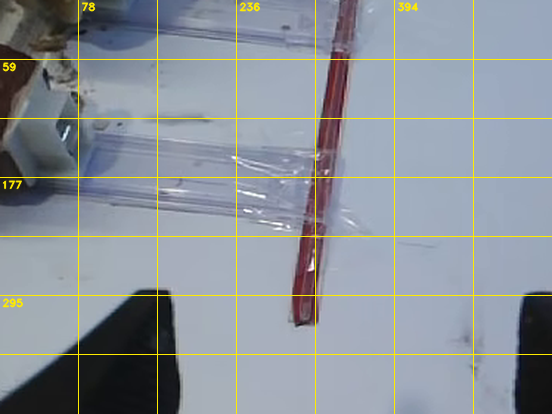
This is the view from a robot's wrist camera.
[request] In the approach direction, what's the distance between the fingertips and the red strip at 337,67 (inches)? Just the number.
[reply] 10.6
